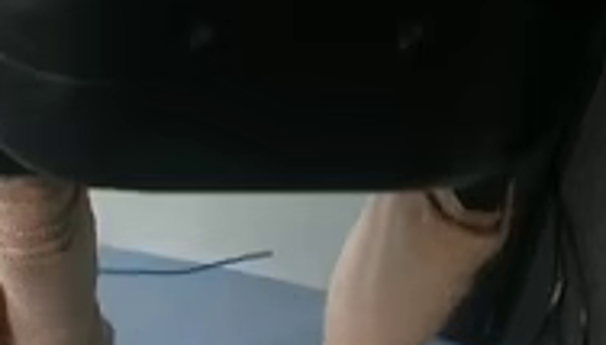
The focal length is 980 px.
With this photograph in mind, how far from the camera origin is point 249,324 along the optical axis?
1.09 metres

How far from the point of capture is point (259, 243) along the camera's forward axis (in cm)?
147.3

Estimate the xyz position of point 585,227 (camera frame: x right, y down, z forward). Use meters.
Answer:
(0.329, 0.068, 1.218)

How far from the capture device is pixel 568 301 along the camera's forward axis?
1.20 meters

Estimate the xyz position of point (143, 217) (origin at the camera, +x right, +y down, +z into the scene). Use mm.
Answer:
(-228, 63, 1396)

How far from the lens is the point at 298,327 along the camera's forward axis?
1.13 m

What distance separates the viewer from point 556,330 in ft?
3.94

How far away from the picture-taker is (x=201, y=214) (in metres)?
1.43

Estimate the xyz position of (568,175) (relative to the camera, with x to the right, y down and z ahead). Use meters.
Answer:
(0.323, 0.007, 1.273)

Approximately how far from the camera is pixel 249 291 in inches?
46.62

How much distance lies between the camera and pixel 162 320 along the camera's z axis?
3.317 ft

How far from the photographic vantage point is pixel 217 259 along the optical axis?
1440mm
